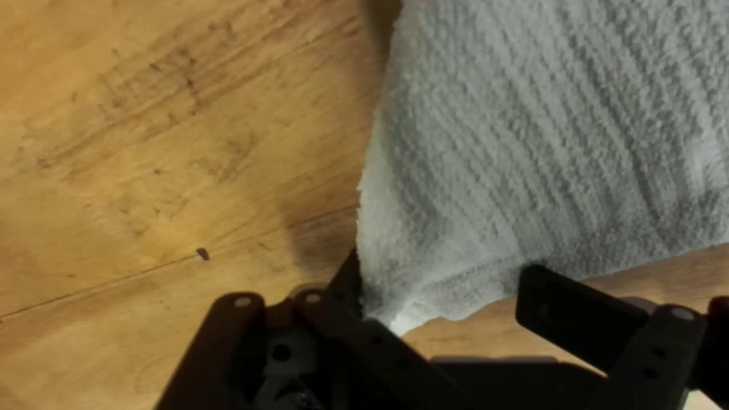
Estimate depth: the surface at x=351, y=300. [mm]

Approximately 129 mm.

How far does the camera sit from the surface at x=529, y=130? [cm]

Approximately 11.2 cm.

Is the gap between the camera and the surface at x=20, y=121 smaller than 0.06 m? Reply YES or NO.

NO.

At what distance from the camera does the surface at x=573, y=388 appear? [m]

Approximately 0.087 m.

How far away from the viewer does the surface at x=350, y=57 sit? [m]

Approximately 0.110 m.

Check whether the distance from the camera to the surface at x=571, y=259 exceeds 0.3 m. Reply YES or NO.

NO.

